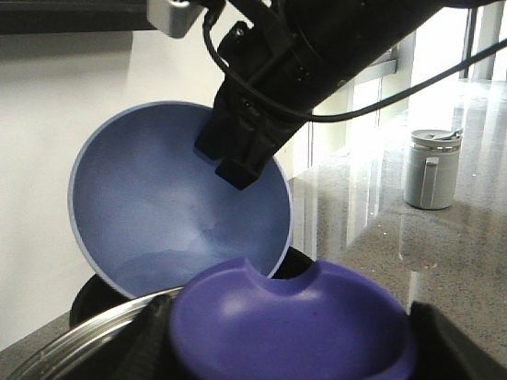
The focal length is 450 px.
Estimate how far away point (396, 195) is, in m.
0.842
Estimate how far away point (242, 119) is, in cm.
27.2
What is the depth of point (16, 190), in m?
0.435
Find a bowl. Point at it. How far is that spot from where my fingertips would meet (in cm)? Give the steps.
Where the fingertips would meet: pixel (293, 331), depth ≈ 11.6 cm
Bowl: pixel (154, 216), depth ≈ 32.5 cm
Ahead = object depth − fingertip depth = 32.5 − 11.6 = 20.9 cm
Right of the fingertips ≈ -10.0 cm
Down from the fingertips ≈ -2.3 cm
Straight-line distance = √(ahead² + right² + down²) = √(20.9² + (-10.0)² + (-2.3)²) = 23.3 cm
